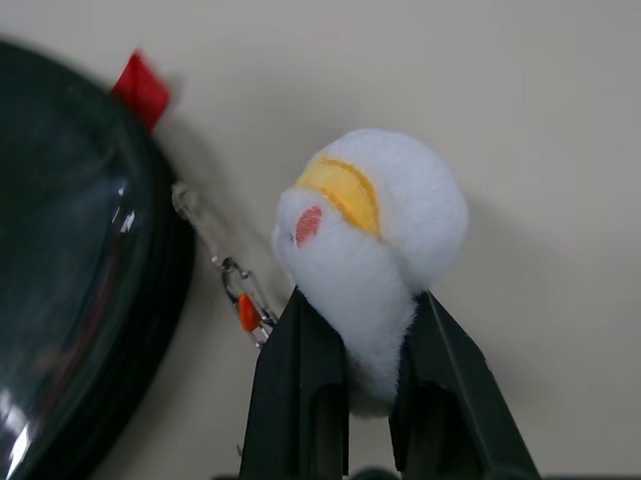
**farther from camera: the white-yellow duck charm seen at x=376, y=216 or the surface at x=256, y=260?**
the surface at x=256, y=260

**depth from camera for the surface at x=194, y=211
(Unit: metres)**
0.135 m

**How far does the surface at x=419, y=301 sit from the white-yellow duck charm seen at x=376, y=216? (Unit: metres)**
0.018 m

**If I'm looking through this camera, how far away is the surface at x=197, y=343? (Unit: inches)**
5.0 in

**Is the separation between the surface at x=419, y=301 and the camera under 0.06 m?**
nope

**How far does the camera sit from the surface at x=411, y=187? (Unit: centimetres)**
7.2 cm

